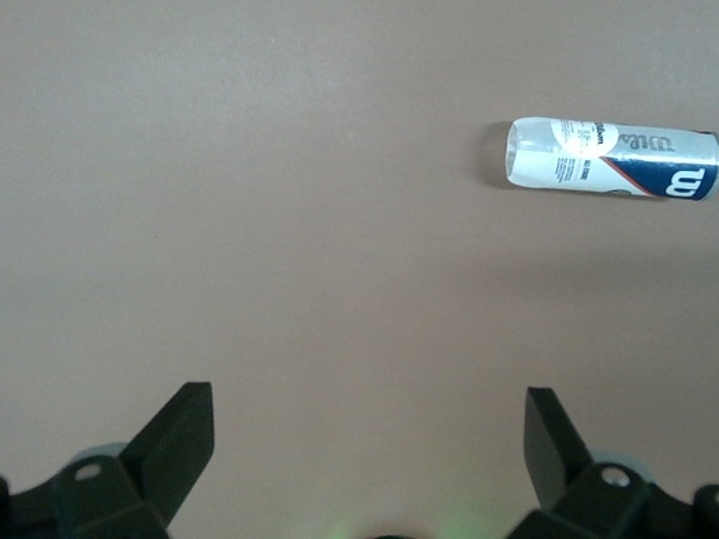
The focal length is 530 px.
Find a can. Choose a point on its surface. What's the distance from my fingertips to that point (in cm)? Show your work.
Where the fingertips would meet: pixel (370, 417), depth ≈ 16.4 cm
Can: pixel (561, 155), depth ≈ 53.7 cm
Forward = object depth - fingertip depth = 53.7 - 16.4 = 37.3 cm
Right of the fingertips ≈ 17.0 cm
Down from the fingertips ≈ -12.4 cm
Total distance = √(forward² + right² + down²) = √(37.3² + 17.0² + (-12.4)²) = 42.8 cm
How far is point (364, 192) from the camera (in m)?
0.62
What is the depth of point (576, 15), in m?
0.58
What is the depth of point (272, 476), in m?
0.69
